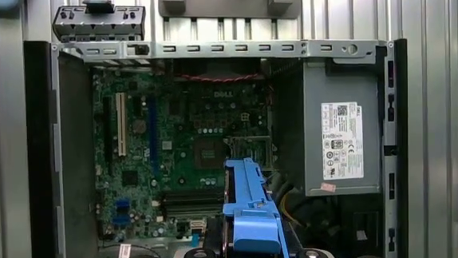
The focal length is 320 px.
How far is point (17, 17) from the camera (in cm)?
44.1
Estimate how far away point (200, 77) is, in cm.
30.3
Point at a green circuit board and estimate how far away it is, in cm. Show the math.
Position in the image: (167, 131)
Edges: (95, 154), (275, 149)
Size in the image = √((275 - 95)² + (154 - 149)²) = 180 px
Actual size ≈ 24.8 cm
Depth = focal length · actual size / size in the image = 320 · 24.8 / 180 = 44.1 cm
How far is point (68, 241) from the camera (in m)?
0.30
